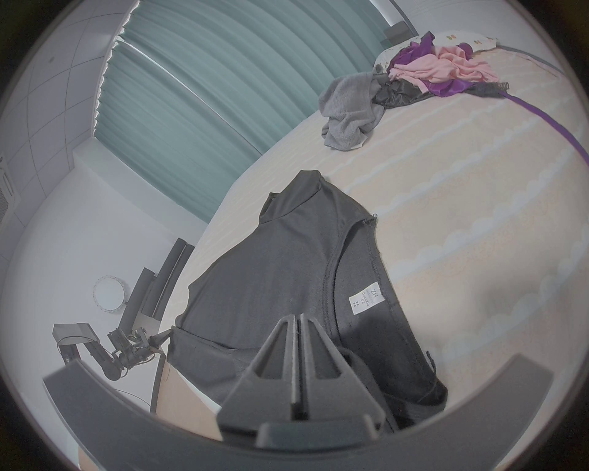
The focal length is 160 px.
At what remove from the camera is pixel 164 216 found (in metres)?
1.986

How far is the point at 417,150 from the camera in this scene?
17.6 centimetres

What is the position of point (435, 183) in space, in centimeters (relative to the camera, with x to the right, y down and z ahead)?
(15.8, -5.8, 13.6)

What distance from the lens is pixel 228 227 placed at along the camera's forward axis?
58.1 cm

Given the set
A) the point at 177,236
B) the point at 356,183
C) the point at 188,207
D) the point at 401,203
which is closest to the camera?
the point at 401,203

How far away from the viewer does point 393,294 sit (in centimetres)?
11.4

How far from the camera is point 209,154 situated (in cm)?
164.2

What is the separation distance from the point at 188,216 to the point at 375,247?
115.51 inches

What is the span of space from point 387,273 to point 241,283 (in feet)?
0.812

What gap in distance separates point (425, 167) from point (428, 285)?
0.149m

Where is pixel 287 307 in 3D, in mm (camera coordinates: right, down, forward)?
(-8, 87, 184)

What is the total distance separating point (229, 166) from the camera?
5.740 feet

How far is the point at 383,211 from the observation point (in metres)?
0.170

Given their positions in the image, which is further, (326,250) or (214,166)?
(214,166)

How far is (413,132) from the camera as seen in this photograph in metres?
0.199

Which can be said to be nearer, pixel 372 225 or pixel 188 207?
pixel 372 225

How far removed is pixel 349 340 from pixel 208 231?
96.5 centimetres

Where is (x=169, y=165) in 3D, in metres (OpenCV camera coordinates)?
(-1.750, -0.978, 1.757)

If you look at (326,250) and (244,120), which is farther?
(244,120)

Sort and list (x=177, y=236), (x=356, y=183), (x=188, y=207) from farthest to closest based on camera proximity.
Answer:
1. (x=188, y=207)
2. (x=177, y=236)
3. (x=356, y=183)

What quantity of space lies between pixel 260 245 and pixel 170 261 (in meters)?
2.289

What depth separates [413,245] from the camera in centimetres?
12.7

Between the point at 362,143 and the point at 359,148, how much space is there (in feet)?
0.037
